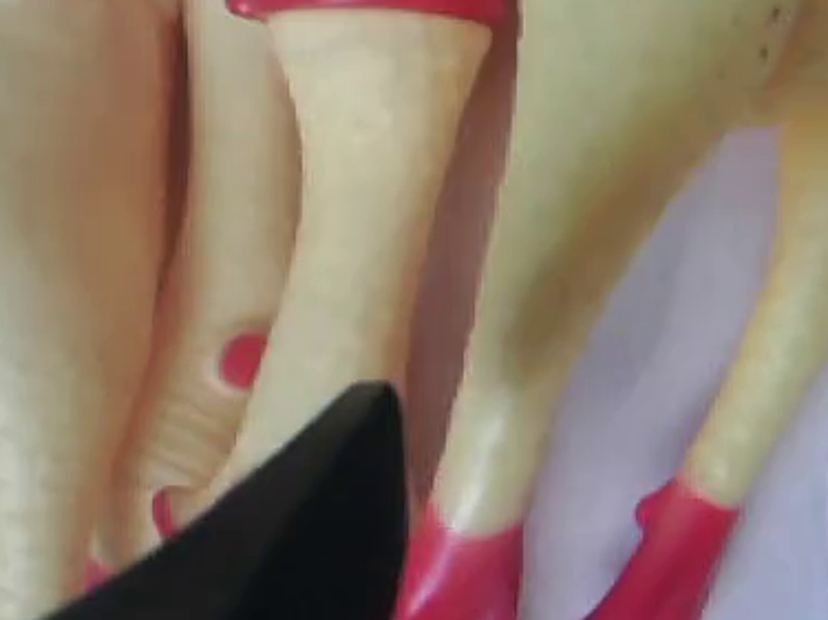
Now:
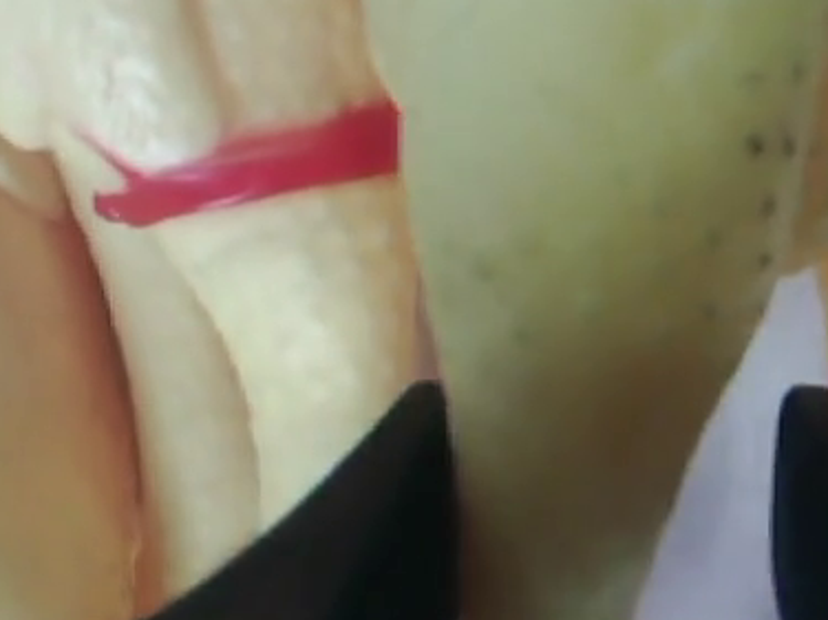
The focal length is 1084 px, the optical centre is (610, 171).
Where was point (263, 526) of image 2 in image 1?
[297, 270]
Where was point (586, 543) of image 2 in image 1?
[585, 239]
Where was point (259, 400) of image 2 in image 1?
[324, 167]
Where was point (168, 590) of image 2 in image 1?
[183, 336]
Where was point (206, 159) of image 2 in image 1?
out of view
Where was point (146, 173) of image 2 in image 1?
out of view
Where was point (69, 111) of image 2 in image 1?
out of view
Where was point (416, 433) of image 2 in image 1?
on the gripper
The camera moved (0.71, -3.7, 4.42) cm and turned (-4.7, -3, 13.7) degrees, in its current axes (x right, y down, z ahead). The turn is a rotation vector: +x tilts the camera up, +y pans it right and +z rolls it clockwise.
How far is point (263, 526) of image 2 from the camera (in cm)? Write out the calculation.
Same point in image 1: (297, 270)
Lens distortion: small
Corrected for the turn = (297, 270) rotated by (4.7, 3, -13.7) degrees = (380, 244)
Shift in y = 244 − 526 = -282 px
Pixels from centre = 244 − 171 = 73 px
Depth = (focal length × move down − pixels from centre × move ahead) / shift = (1084 × (-3.7) − 73 × 4.42) / (-282) = (-4010.8 − 322.66) / (-282) = -4333.46 / (-282) = 15.4 cm
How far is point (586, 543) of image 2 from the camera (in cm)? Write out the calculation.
Same point in image 1: (585, 239)
Lens distortion: small
Corrected for the turn = (585, 239) rotated by (4.7, 3, -13.7) degrees = (647, 148)
Shift in y = 148 − 543 = -395 px
Pixels from centre = 148 − 171 = -23 px
Depth = (focal length × move down − pixels from centre × move ahead) / shift = (1084 × (-3.7) − (-23) × 4.42) / (-395) = (-4010.8 − (-101.66)) / (-395) = -3909.14 / (-395) = 9.9 cm
